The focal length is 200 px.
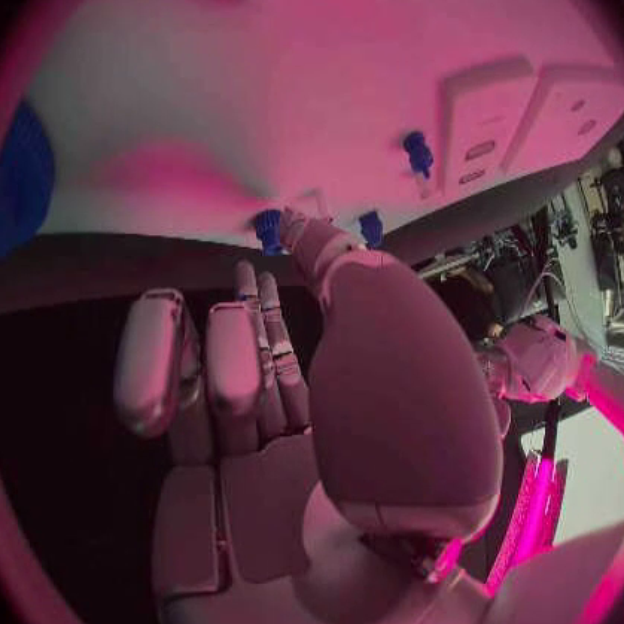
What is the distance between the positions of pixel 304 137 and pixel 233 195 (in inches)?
1.94

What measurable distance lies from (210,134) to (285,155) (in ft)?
0.125

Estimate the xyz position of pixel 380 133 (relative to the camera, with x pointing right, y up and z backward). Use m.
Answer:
(0.036, 0.077, -0.088)

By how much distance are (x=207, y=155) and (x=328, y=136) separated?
57 millimetres

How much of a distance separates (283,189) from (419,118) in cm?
8.6

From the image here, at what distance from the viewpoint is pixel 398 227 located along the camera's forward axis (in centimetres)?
23.3

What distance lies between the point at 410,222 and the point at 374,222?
0.289ft

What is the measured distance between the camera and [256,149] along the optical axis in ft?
0.267

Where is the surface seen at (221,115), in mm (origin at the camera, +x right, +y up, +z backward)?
(-35, 60, -59)

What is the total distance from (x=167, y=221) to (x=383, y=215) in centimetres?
18.9

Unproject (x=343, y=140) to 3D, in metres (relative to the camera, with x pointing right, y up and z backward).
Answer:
(0.016, 0.072, -0.090)

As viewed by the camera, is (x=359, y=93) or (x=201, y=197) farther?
(x=201, y=197)

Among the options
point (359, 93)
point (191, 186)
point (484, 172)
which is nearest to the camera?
point (359, 93)

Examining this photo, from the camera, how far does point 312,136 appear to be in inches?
3.27

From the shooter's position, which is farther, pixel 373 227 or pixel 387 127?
pixel 373 227

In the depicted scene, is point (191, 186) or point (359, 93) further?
point (191, 186)

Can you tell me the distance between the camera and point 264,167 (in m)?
0.094

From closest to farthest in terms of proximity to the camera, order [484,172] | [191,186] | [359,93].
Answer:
[359,93] < [191,186] < [484,172]

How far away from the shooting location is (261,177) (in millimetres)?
100

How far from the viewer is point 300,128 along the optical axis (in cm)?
7.7

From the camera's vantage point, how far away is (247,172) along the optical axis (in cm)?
9.3

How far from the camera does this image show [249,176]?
96mm

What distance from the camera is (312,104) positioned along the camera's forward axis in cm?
6.7
